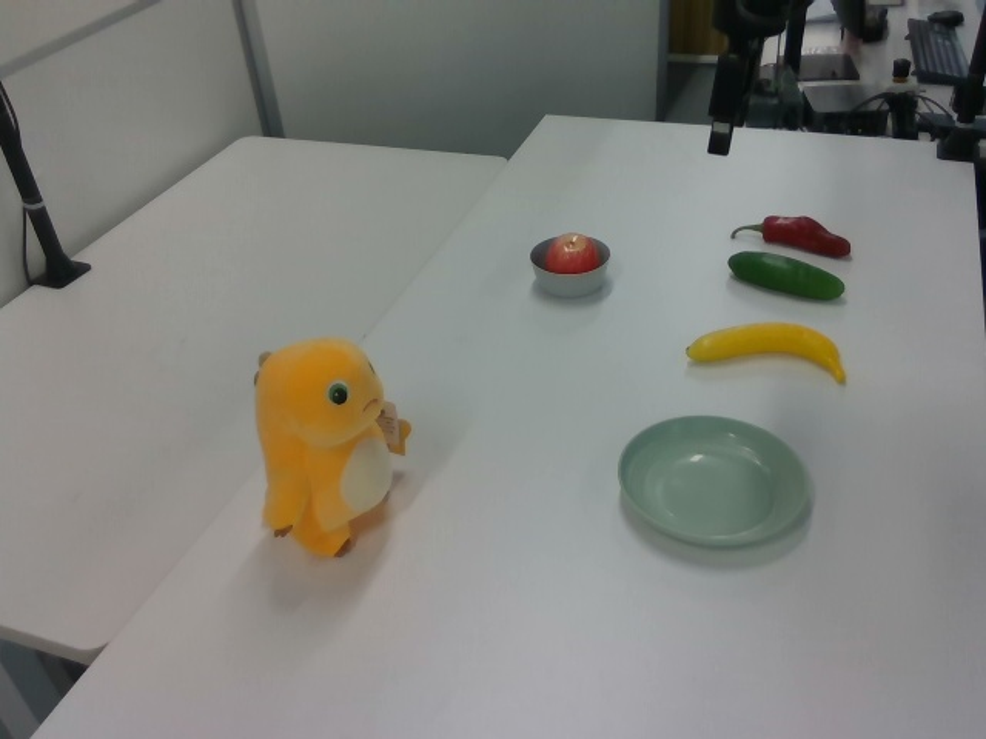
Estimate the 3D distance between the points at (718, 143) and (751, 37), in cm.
10.5
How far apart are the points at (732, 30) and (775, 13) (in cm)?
4.2
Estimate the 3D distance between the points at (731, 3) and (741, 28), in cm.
2.5
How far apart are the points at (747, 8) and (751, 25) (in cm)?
1.6
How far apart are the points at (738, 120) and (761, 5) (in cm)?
16.1
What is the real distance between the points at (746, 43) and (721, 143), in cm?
9.8
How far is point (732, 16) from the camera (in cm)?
90.9
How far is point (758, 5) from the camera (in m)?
0.895
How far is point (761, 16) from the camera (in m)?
0.901
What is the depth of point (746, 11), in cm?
90.0
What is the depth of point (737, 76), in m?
0.904
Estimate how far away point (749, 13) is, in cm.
90.1
